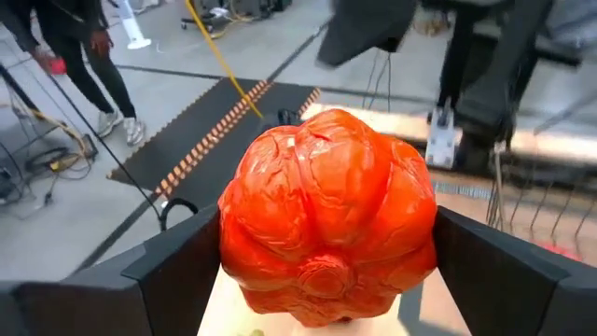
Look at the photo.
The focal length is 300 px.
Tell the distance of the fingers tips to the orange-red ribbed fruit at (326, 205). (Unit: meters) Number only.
0.032
